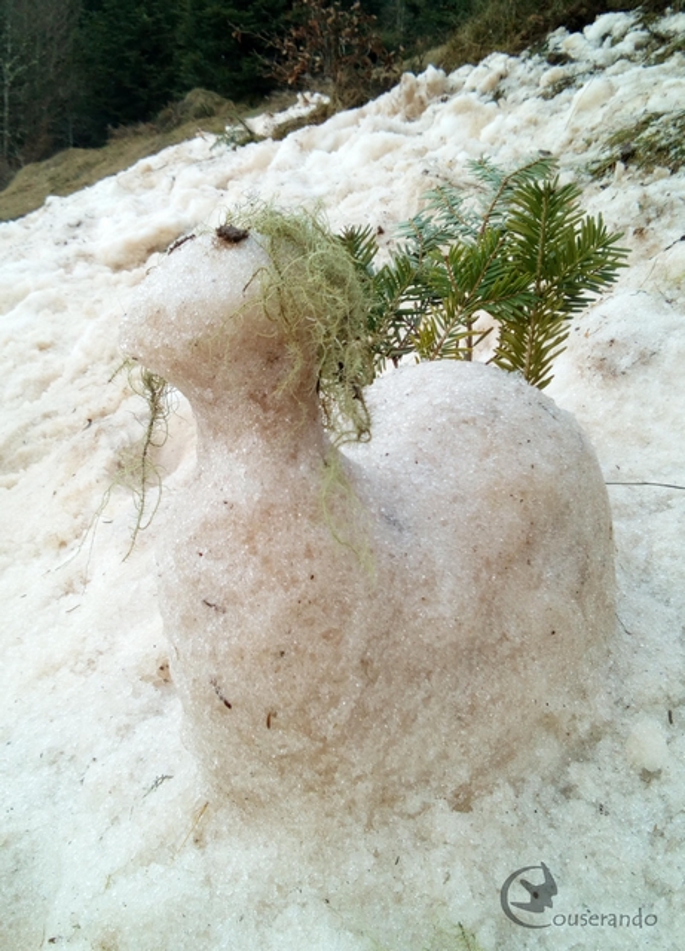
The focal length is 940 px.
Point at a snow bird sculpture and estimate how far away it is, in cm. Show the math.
Pixel: (363, 543)
Edges: (220, 231), (479, 788)
Size in pixels = √((479 − 220)² + (788 − 231)²) = 614 px
Physical size ≈ 28.5 cm
Distance from the camera = focal length × physical size ÷ size in pixels = 940 × 28.5 ÷ 614 = 43.6 cm
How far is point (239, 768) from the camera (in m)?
0.446
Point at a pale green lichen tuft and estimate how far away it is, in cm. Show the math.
Pixel: (317, 309)
Edges: (269, 205), (364, 440)
Size in pixels = √((364 − 269)² + (440 − 205)²) = 253 px
Physical size ≈ 10.8 cm
Distance from the camera = focal length × physical size ÷ size in pixels = 940 × 10.8 ÷ 253 = 40.1 cm
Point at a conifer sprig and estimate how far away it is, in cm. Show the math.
Pixel: (489, 271)
Edges: (370, 309), (620, 235)
Size in pixels = √((620 − 370)² + (309 − 235)²) = 261 px
Physical size ≈ 15.7 cm
Distance from the camera = focal length × physical size ÷ size in pixels = 940 × 15.7 ÷ 261 = 56.5 cm
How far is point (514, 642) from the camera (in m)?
0.460
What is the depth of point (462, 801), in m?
0.453
